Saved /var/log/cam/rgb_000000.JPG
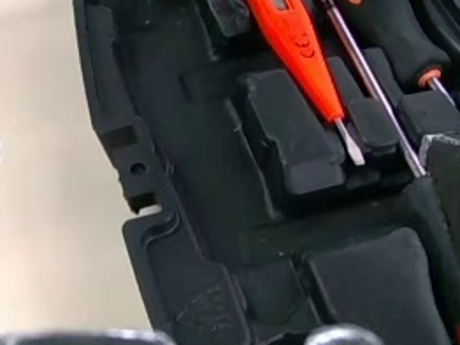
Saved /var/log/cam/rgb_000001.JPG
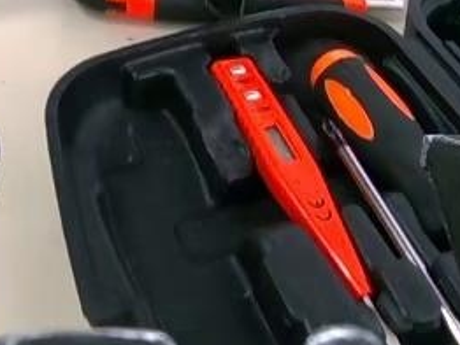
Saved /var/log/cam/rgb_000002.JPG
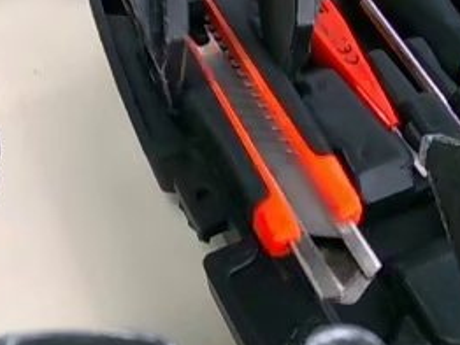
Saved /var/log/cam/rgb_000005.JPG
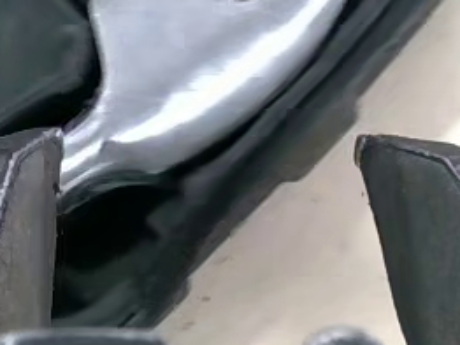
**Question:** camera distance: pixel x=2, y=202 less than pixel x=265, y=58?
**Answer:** Yes.

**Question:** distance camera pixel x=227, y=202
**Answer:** 11.1 centimetres.

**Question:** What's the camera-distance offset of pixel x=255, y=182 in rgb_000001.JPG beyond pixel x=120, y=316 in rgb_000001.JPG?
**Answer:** 4.0 centimetres.

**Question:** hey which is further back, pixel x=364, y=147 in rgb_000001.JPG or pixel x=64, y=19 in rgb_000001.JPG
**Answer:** Pixel x=64, y=19 in rgb_000001.JPG.

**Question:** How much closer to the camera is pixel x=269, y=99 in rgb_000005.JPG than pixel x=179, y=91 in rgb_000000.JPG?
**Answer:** 14.9 centimetres.

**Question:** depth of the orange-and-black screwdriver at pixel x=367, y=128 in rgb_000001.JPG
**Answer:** 24.1 centimetres.

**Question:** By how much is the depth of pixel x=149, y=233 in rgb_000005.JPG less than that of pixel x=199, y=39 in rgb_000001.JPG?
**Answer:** 14.7 centimetres.

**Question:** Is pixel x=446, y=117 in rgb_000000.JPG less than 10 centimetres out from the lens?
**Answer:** No.

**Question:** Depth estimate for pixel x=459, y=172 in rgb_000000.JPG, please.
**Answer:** 9.5 centimetres.

